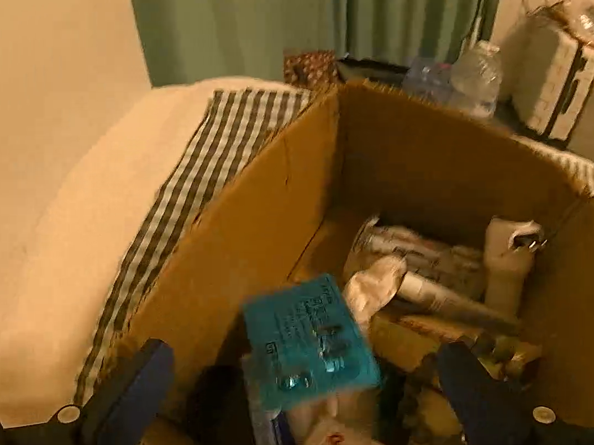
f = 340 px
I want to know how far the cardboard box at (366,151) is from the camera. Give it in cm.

27.0 centimetres

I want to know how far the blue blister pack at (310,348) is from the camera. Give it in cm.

19.7 centimetres

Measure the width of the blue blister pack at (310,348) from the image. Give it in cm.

6.7 centimetres

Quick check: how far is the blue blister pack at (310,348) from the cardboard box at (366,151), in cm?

16.5 centimetres

